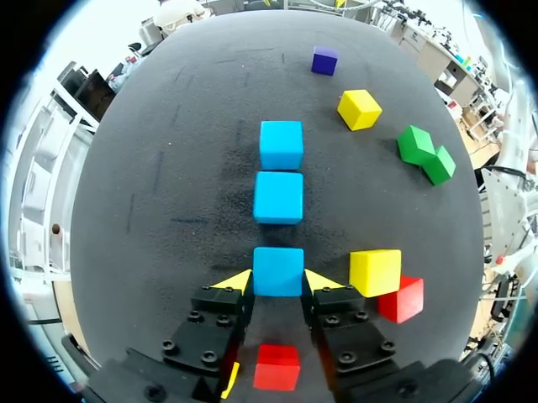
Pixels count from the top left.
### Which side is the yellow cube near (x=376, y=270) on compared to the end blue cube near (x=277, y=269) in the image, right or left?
Right

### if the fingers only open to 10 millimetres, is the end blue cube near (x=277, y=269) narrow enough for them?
No

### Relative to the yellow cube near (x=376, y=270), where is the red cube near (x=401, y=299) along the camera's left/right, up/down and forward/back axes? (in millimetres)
26 millimetres to the right, 26 millimetres down, 6 millimetres back

